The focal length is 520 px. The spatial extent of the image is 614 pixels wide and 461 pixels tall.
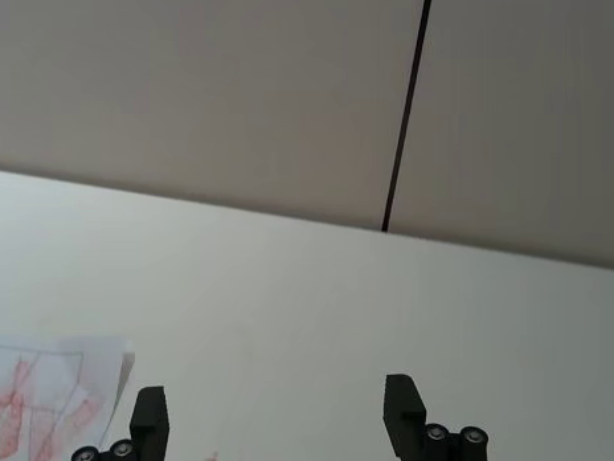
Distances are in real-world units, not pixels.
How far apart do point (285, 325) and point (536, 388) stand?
157 mm

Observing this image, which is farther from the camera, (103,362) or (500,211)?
(500,211)

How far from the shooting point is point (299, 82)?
0.358 metres

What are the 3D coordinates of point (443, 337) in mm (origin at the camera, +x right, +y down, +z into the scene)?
(88, 69, 340)

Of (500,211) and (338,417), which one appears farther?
(500,211)

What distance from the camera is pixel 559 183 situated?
38.4 cm

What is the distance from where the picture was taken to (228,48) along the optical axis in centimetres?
35.0

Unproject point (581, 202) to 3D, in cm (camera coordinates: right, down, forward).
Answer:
(19.7, -2.0, 39.0)

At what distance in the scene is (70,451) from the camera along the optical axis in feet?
0.855

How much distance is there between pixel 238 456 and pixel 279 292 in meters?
0.116

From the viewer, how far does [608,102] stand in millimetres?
343

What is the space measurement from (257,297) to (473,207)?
179mm

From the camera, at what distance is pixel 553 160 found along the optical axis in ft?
1.225

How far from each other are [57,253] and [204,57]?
17.2 centimetres

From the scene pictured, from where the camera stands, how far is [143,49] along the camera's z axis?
0.357 metres

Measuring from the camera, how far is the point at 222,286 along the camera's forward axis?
0.352 metres

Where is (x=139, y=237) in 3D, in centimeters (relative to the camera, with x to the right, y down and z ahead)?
(-12.5, 0.5, 37.8)

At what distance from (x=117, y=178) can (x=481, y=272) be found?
298mm

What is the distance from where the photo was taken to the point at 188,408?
0.934ft
